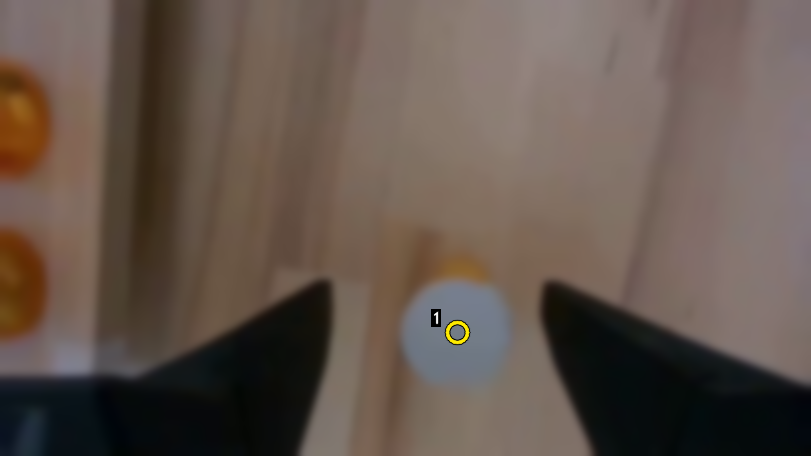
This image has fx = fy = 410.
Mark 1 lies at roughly 10 cm from the camera.
